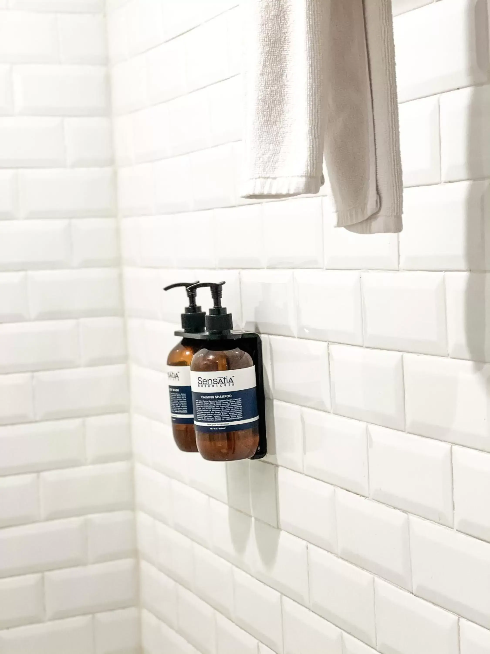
**Question:** Does the gap between the lens and the black pump dispenser at (192, 310) exceed 3 m? True or false?
**Answer:** false

**Question:** depth of the amber pump bottle at (223, 390)
Report lengths in metres. Use a full sentence.
**Answer:** Along the camera's viewing axis, the amber pump bottle at (223, 390) is 1.38 m out.

**Question:** Give me the depth of the bottle holder plate. Report lengths in metres. Use a full sentence.
**Answer:** In camera coordinates, the bottle holder plate has a depth of 1.46 m.

**Question:** the depth at the blue label at (225, 400), in metres? Use a full sentence.
**Answer:** The blue label at (225, 400) sits 1.38 m from the camera.

**Question:** Is pixel (318, 396) or pixel (99, 152) the nearer one? Use a full sentence.
**Answer:** Between pixel (318, 396) and pixel (99, 152), the one that comes first in depth is pixel (318, 396).

**Question:** depth of pixel (155, 339)
Report lengths in metres. Use a full sentence.
**Answer:** From the viewpoint of this photo, pixel (155, 339) is 1.74 m away.

**Question:** Distance from the amber pump bottle at (223, 390) to the black pump dispenser at (192, 310), in metres? Use a full sentence.
**Answer:** The 3D distance between the black pump dispenser at (192, 310) and the amber pump bottle at (223, 390) comes to 0.15 m.

